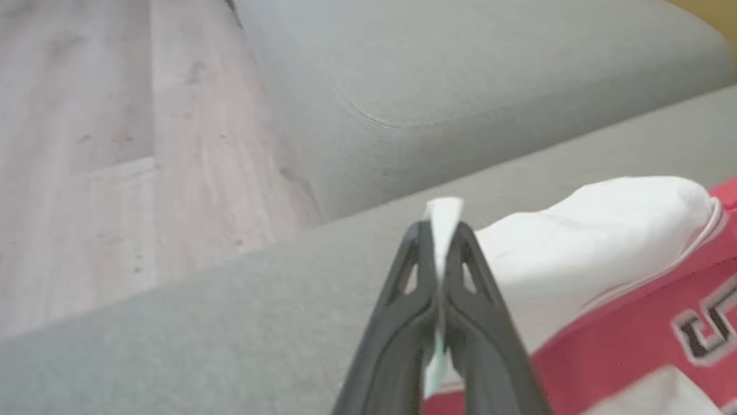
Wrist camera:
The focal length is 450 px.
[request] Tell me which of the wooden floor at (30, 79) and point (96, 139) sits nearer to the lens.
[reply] Point (96, 139)
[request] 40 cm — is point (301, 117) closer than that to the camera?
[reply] No
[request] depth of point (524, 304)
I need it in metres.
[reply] 0.126 m
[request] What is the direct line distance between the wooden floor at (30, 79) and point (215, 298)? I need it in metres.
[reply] 1.437 m
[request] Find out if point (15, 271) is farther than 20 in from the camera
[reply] Yes
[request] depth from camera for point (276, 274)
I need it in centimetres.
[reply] 27.1 cm
